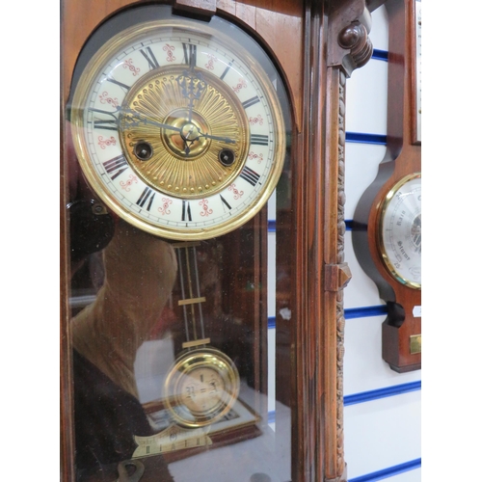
the black clock hand seen at (142,120) how wide -> 1.0 cm
I need the width of the white enamel dial seen at (177,130). -> 17.5 cm
I'd like the distance from the camera to the black clock hand seen at (142,120). -> 46.0 cm
